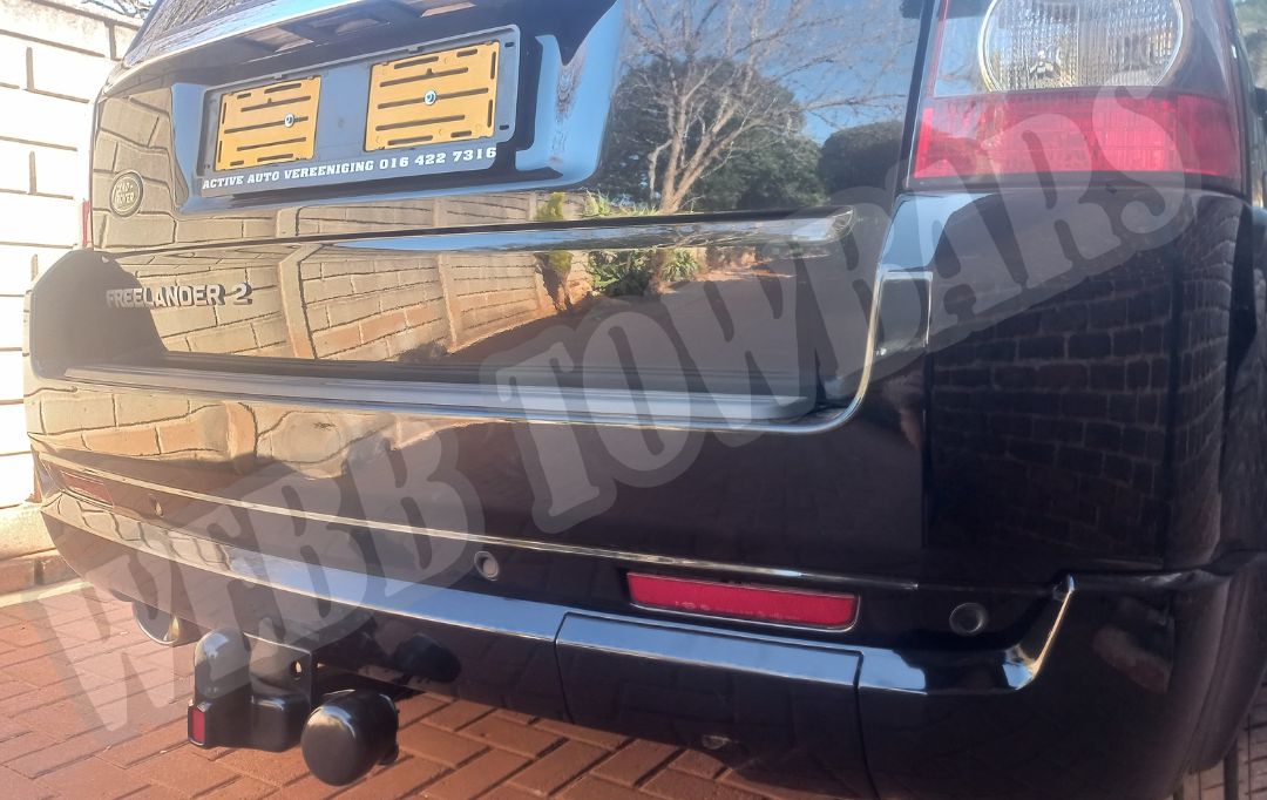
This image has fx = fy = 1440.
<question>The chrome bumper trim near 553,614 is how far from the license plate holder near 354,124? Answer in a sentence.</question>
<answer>In the real scene, the license plate holder near 354,124 and the chrome bumper trim near 553,614 are separated by 0.66 m, point to point.</answer>
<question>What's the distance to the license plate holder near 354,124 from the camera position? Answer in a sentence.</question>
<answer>Along the camera's viewing axis, the license plate holder near 354,124 is 1.81 m out.</answer>
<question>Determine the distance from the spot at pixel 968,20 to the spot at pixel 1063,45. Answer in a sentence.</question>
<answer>In the real scene, the spot at pixel 968,20 and the spot at pixel 1063,45 are separated by 0.10 m, point to point.</answer>
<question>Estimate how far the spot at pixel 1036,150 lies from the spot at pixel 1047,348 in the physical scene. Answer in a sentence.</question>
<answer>The straight-line distance between the spot at pixel 1047,348 and the spot at pixel 1036,150 is 0.20 m.</answer>
